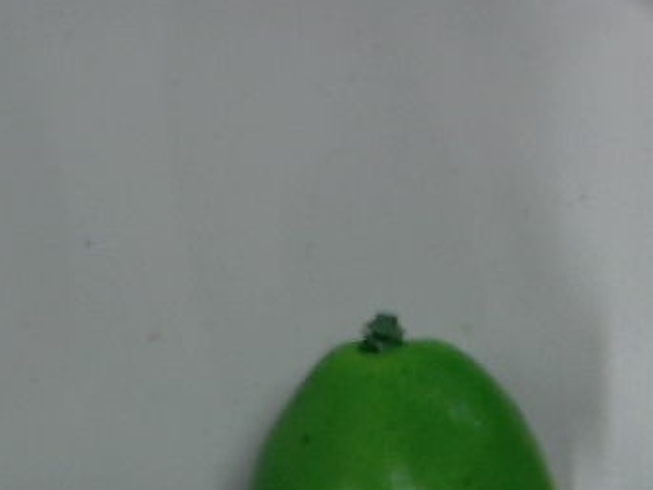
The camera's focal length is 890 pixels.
Checking: how far is the point at (29, 58) from my camera right now?
=> 16.1 cm.
Depth reading at the point at (513, 254)?
=> 17.0 cm.
What depth does the camera see the point at (241, 135) at?
=> 16.5 cm.
Roughly how far is the point at (241, 135) from the point at (29, 58) in the actual scene?
=> 4.1 cm.
How much distance separates the camera from the point at (588, 404)?
=> 17.5 cm.
